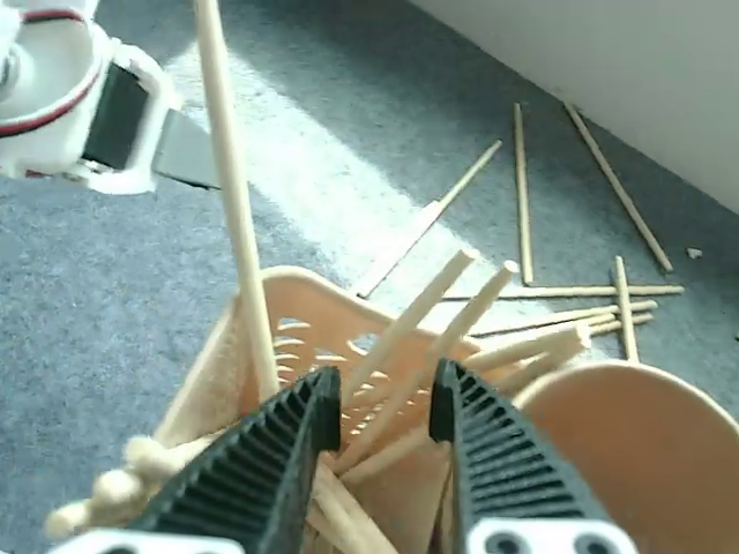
(1) Is the spot at (0,248) or the spot at (34,507) the nearer one? Reply in plain English.
Solution: The spot at (34,507) is closer.
(2) Give me the range from the camera to the spot at (178,350). No need to be exact. Reply in plain English.
Solution: The depth is 0.32 m.
(3) How far apart are the spot at (120,219) and the spot at (178,350) in real space, point to point? No need to be exact. Reply in plain English.
Solution: Somewhere around 0.11 m.
(4) Tell me the distance between the camera and the spot at (700,302). No need to be exact. Reply in plain English.
Solution: The camera is 0.35 m from the spot at (700,302).
